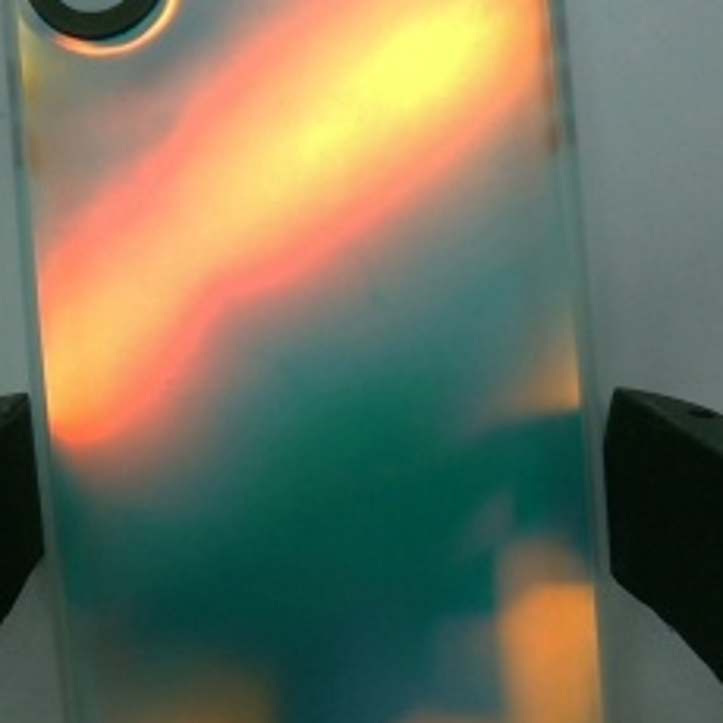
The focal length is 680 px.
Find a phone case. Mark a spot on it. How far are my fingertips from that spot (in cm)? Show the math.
Where the fingertips would meet: at (319, 423), depth ≈ 11.4 cm
Phone case: at (309, 391), depth ≈ 8.8 cm
Ahead = object depth − fingertip depth = 8.8 − 11.4 = -2.6 cm
Right of the fingertips ≈ -0.3 cm
Down from the fingertips ≈ -0.6 cm
Distance = √(ahead² + right² + down²) = √((-2.6)² + (-0.3)² + (-0.6)²) = 2.7 cm
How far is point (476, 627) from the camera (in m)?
0.088
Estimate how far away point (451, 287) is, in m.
0.088
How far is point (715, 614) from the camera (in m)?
0.070
